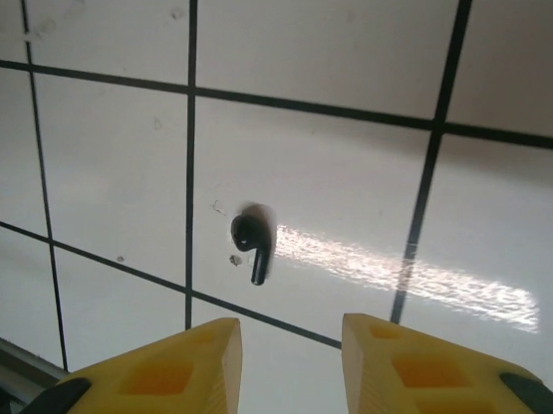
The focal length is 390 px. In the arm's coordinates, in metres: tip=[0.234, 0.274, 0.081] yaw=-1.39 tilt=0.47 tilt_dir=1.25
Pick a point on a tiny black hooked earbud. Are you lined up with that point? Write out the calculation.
Tiny black hooked earbud: at (249, 230)
Spot straight below the gripper: (361, 239)
Error right in the picture ~ -0.047 m
Error up in the picture ~ -0.001 m
Picture right, in the arm's axes = (cos(yaw), sin(yaw)) = (cos(-1.39), sin(-1.39)) = (0.180, -0.984)
Picture up, in the arm's axes = (-sin(yaw), cos(yaw)) = (0.984, 0.180)
Move = error right * picture right + error up * picture up = -0.047 * (0.180, -0.984) + (-0.001) * (0.984, 0.180) = (-0.009, 0.046) m
Goal = tip + move = (0.234, 0.274) + (-0.009, 0.046) = (0.225, 0.320) m
Distance to move = sqrt((-0.009)**2 + 0.046**2) = 0.047 m
Lined up (within 0.02 m)? 0.047 >= 0.02, so no
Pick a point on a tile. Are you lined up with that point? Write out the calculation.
Tile: at (345, 28)
Spot straight below the gripper: (361, 239)
Error right in the picture ~ -0.007 m
Error up in the picture ~ 0.078 m
Picture right, in the arm's axes = (cos(yaw), sin(yaw)) = (cos(-1.39), sin(-1.39)) = (0.180, -0.984)
Picture up, in the arm's axes = (-sin(yaw), cos(yaw)) = (0.984, 0.180)
Move = error right * picture right + error up * picture up = -0.007 * (0.180, -0.984) + 0.078 * (0.984, 0.180) = (0.075, 0.021) m
Goal = tip + move = (0.234, 0.274) + (0.075, 0.021) = (0.309, 0.295) m
Distance to move = sqrt(0.075**2 + 0.021**2) = 0.078 m
Lined up (within 0.02 m)? 0.078 >= 0.02, so no
